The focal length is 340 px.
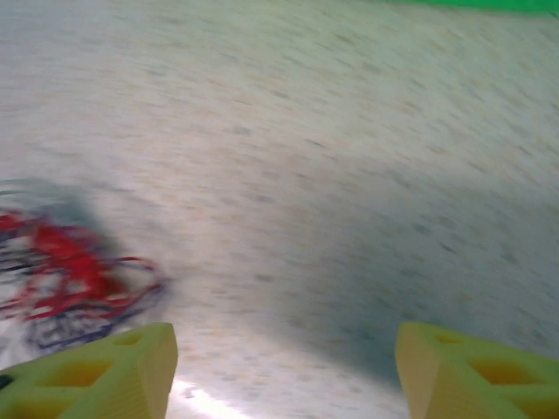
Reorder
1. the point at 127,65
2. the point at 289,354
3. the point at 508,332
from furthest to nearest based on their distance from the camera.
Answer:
the point at 127,65 → the point at 289,354 → the point at 508,332

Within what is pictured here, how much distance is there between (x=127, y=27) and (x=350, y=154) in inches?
6.61

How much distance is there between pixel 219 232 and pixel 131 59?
12.7 cm

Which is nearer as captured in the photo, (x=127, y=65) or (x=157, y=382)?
(x=157, y=382)

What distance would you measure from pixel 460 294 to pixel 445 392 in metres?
0.071

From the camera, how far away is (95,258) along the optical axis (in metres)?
0.178

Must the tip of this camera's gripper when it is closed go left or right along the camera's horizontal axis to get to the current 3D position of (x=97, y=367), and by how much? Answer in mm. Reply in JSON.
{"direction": "left", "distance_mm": 40}

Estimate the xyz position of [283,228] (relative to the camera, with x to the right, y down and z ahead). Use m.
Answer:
(0.001, 0.007, 0.156)

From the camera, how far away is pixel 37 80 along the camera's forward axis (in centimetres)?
23.0

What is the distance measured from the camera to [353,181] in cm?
15.0

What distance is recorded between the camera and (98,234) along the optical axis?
188mm

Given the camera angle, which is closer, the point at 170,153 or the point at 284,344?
the point at 284,344

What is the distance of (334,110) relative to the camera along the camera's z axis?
0.159 metres

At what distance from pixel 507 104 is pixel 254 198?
0.113m

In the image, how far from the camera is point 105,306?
176 millimetres

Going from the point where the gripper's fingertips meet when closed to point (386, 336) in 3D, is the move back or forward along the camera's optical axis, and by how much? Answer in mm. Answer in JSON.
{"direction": "forward", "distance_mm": 41}

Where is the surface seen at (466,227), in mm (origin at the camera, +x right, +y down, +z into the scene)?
(73, 6, 133)

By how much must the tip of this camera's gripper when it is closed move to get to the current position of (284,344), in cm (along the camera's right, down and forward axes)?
(0.0, 2.1, 5.2)

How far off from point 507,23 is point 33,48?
0.948ft

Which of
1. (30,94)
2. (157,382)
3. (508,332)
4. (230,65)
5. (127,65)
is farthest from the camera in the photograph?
(30,94)

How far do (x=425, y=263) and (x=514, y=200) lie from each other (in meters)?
0.041

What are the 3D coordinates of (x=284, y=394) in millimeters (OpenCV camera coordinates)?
(1, 76, 141)

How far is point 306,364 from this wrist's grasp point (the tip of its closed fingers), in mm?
56

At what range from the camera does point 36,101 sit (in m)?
0.227

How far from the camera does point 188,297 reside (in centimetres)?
16.4

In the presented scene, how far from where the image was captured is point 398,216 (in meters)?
0.141
